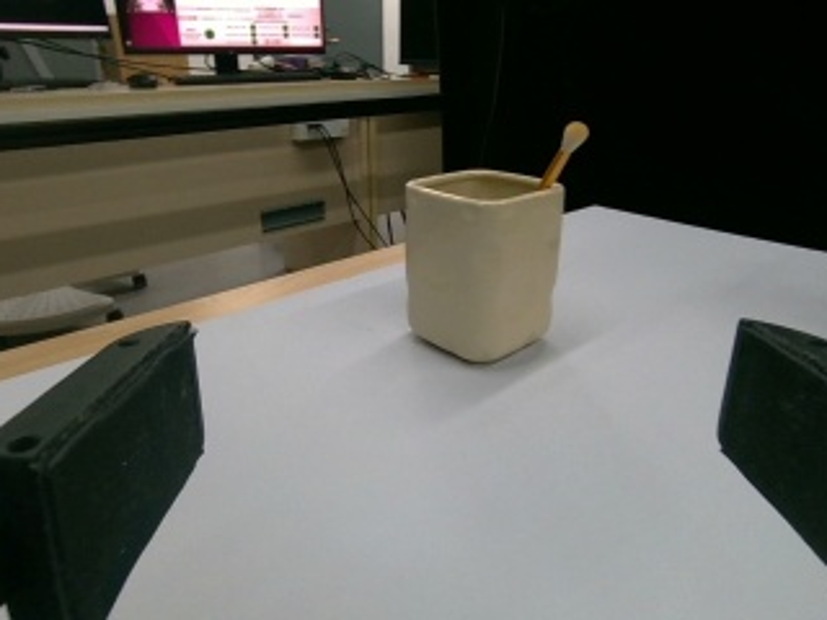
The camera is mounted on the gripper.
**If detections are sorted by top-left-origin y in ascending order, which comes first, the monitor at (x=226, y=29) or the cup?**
the monitor

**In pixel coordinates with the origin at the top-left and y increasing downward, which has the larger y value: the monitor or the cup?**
the cup

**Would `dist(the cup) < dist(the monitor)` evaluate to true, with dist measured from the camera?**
yes

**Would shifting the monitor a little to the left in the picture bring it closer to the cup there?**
no

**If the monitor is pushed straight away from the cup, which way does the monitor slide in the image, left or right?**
left

